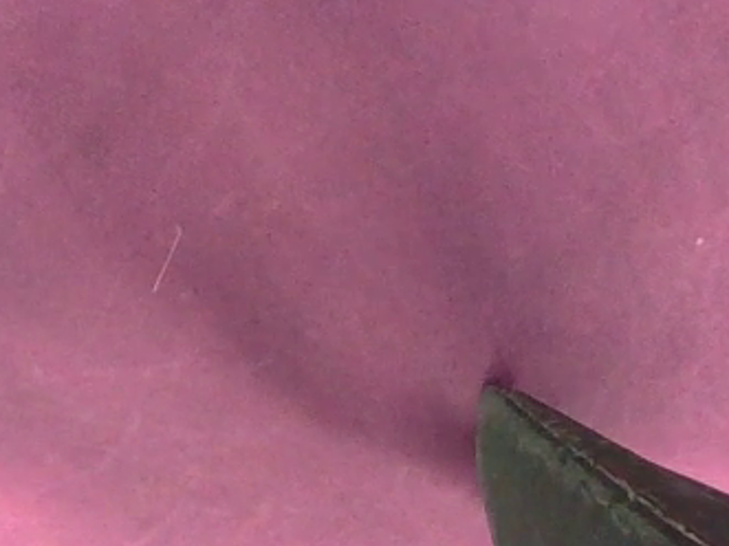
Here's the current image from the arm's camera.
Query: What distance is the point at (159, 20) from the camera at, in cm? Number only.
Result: 13.0
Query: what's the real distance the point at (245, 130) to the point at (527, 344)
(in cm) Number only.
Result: 5.2
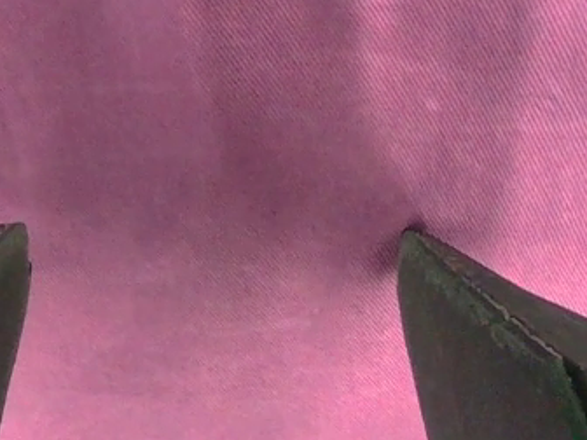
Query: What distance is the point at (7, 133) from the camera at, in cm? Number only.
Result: 14.4
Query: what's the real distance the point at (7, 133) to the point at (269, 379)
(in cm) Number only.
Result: 8.0
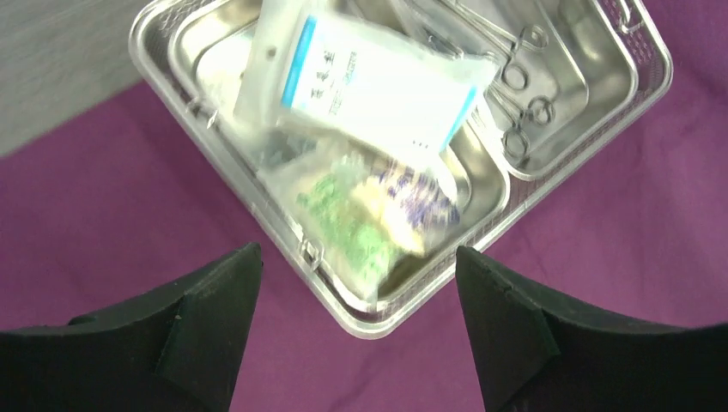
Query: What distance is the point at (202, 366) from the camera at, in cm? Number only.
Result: 9.4
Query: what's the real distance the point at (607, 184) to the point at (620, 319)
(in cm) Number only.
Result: 35.8
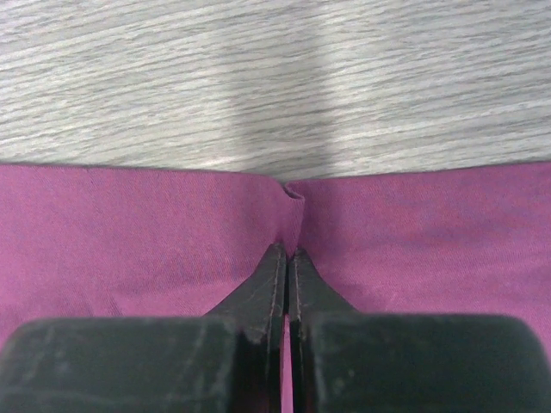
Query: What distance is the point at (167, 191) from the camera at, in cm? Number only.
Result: 14.5
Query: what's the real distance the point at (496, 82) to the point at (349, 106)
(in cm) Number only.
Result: 5.1
